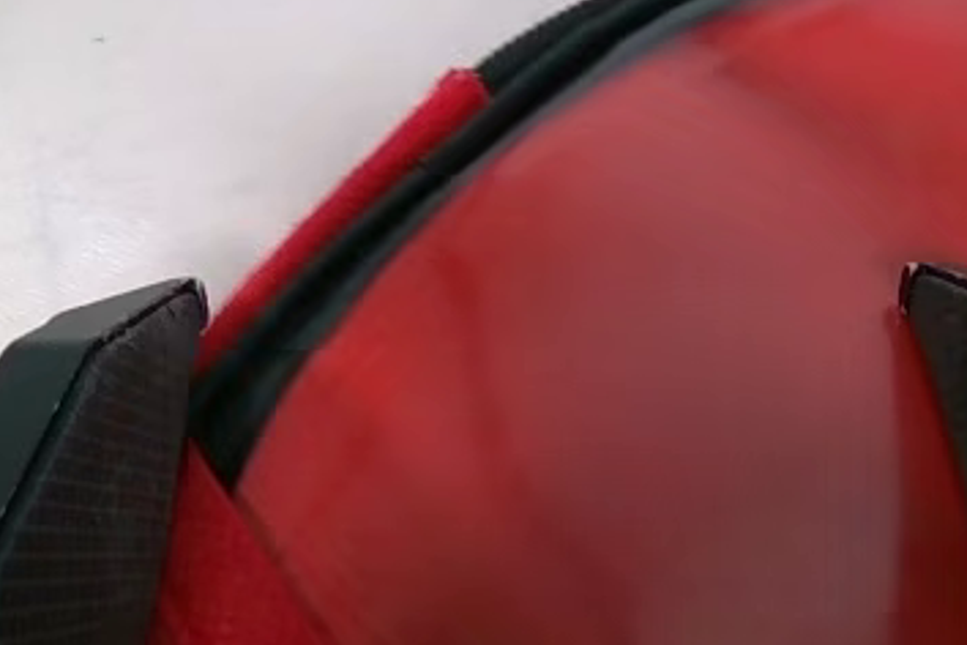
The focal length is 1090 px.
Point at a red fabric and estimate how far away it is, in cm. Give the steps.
Location: (460, 94)
Opposite edges: (205, 336), (477, 79)
Size in the image = √((477 − 205)² + (336 − 79)²) = 374 px
Physical size ≈ 3.8 cm
Distance from the camera = focal length × physical size ÷ size in the image = 1090 × 3.8 ÷ 374 = 11.1 cm
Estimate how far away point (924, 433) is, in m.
0.097
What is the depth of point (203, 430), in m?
0.094
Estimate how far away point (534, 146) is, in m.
0.108
